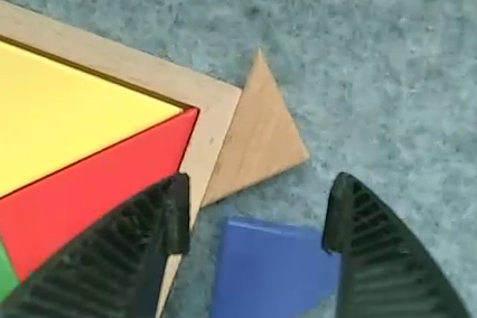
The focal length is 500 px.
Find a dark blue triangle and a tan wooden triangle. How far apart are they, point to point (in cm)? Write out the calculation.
Dark blue triangle: pixel (265, 283), depth ≈ 14.3 cm
Tan wooden triangle: pixel (254, 132), depth ≈ 14.4 cm
Difference in the image plane ≈ 4.3 cm
Depth difference = 14.4 - 14.3 = 0.1 cm
Total distance = √(difference in the image plane² + depth difference²) = √(4.3² + 0.1²) = 4.3 cm
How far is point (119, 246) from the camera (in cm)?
9.7
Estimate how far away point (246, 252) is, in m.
0.144
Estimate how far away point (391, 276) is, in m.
0.089
